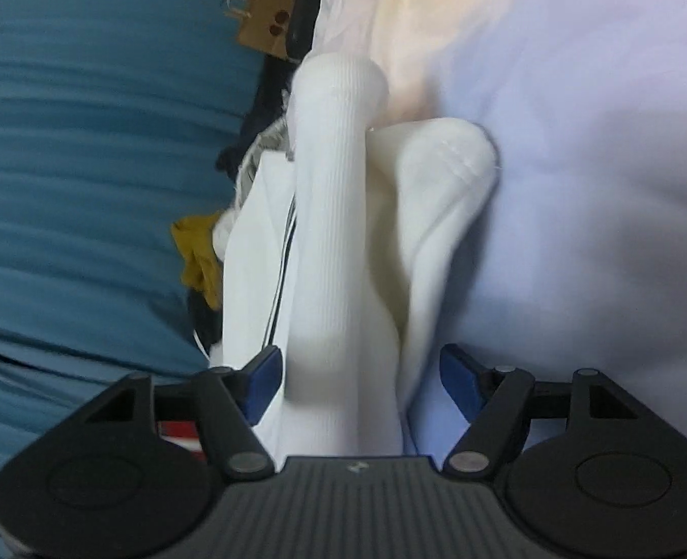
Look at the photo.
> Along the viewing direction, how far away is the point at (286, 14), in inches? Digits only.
41.6
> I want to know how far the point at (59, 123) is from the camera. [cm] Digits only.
108.3
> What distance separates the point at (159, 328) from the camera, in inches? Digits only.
51.6
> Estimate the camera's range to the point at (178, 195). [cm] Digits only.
130.0
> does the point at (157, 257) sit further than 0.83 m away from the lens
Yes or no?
yes
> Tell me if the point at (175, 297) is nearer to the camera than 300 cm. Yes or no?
yes
